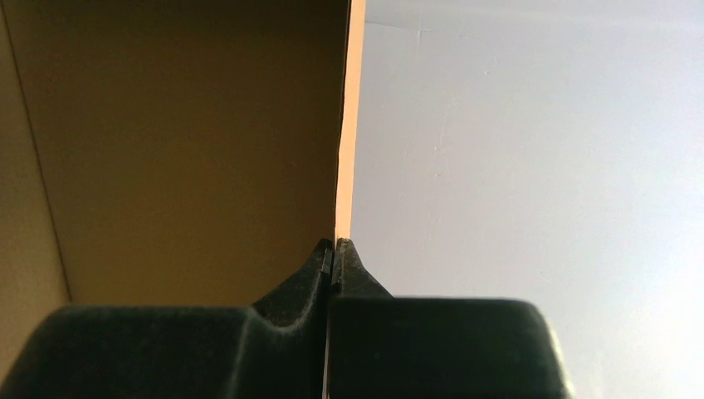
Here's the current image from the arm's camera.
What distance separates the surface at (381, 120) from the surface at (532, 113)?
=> Estimated: 22.7 centimetres.
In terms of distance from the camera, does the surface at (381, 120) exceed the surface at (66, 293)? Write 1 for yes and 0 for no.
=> 1
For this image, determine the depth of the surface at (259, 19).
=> Maybe 16.5 centimetres.
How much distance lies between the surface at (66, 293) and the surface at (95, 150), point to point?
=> Looks like 8.9 centimetres.
